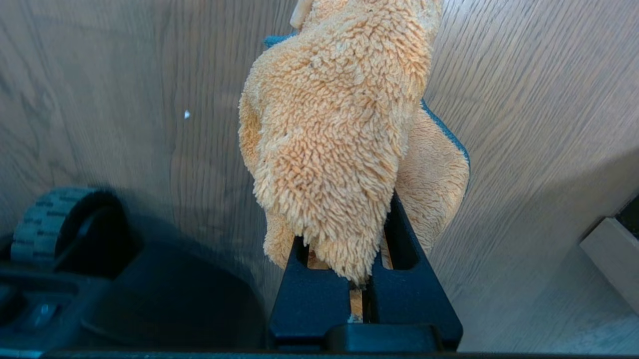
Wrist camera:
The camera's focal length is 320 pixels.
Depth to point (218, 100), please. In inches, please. 15.4 inches
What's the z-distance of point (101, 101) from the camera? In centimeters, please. 39.9 centimeters
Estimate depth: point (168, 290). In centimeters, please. 41.1 centimeters
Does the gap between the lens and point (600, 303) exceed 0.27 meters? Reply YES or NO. YES
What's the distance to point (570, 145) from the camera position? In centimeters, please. 38.4 centimeters
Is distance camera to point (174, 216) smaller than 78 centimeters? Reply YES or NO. YES
